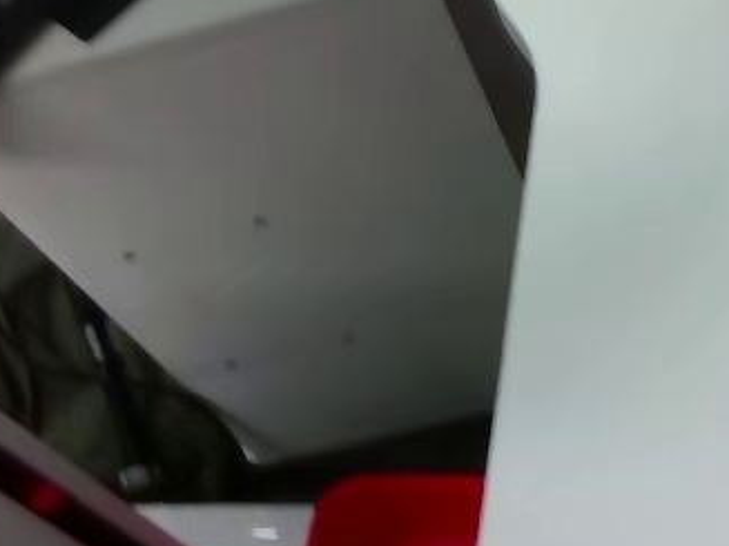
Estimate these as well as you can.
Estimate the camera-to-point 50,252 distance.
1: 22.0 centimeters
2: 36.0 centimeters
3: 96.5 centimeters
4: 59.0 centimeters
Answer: 3
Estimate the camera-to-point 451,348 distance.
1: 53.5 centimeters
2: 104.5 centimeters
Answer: 2
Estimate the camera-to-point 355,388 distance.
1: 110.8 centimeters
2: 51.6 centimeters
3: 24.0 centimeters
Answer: 1
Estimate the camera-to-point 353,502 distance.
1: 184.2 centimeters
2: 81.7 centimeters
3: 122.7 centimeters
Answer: 2
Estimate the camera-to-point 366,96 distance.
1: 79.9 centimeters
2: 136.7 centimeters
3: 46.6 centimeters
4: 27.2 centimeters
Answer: 1
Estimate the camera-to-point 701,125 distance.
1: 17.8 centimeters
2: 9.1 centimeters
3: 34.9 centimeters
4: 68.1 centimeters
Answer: 3
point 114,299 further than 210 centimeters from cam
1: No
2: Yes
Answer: 1
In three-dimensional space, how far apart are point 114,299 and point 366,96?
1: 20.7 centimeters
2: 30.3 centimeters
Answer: 2
